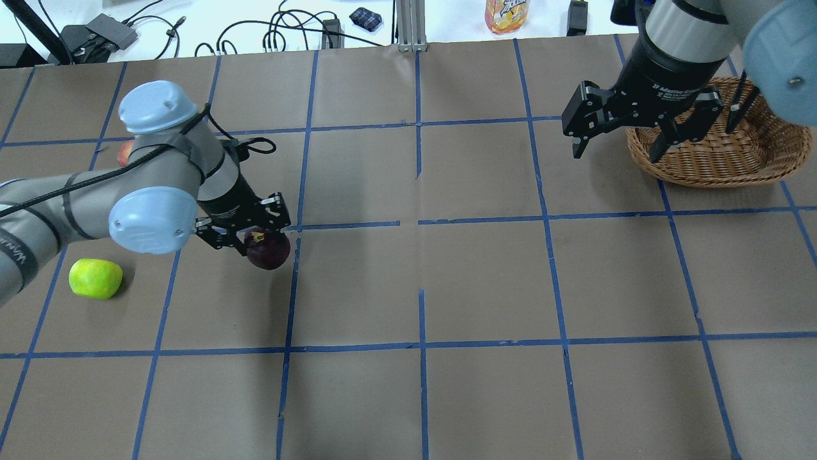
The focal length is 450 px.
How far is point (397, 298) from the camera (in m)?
0.823
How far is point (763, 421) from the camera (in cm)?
71.5
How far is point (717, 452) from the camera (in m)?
0.697
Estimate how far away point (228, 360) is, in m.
0.794
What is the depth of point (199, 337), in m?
0.810
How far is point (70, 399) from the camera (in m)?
0.780
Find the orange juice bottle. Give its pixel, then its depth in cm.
(502, 16), 114.9 cm
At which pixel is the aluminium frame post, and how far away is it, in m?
(412, 36), 1.027 m
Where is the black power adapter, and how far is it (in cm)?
(577, 11), 116.1 cm
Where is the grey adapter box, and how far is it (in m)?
(122, 34), 1.228 m
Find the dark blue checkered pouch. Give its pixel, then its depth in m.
(367, 20), 1.206 m
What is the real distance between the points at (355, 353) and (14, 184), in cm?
52.5
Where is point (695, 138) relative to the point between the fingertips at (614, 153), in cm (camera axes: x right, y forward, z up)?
6.4, -5.6, 0.7
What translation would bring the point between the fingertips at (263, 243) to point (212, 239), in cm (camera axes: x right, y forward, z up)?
-5.7, -6.9, 0.9
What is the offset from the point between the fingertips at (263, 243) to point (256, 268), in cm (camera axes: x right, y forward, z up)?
-4.1, 8.8, -5.1
